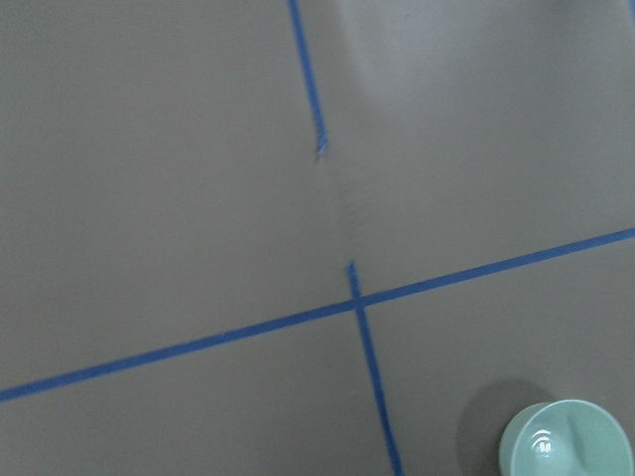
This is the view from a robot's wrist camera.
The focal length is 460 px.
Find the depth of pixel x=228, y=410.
425 mm
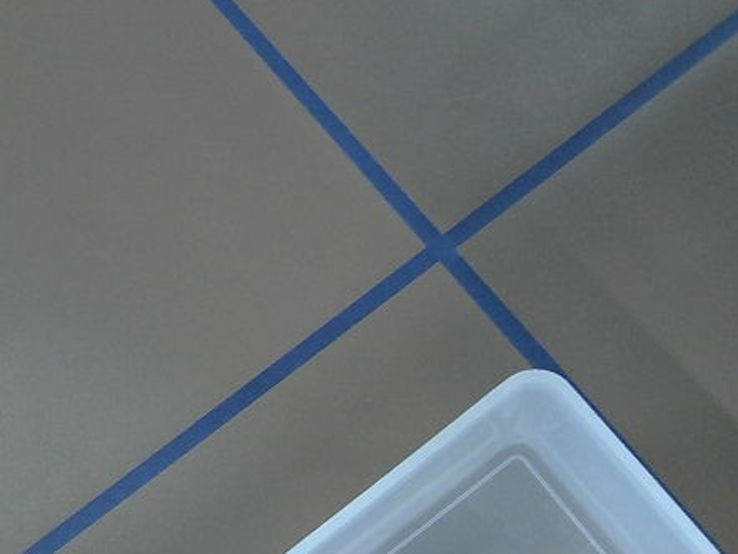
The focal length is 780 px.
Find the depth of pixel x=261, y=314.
394 mm
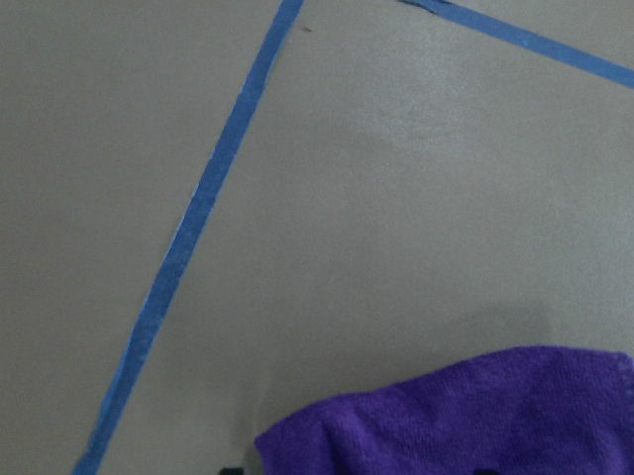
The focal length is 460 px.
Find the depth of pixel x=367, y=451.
146 mm
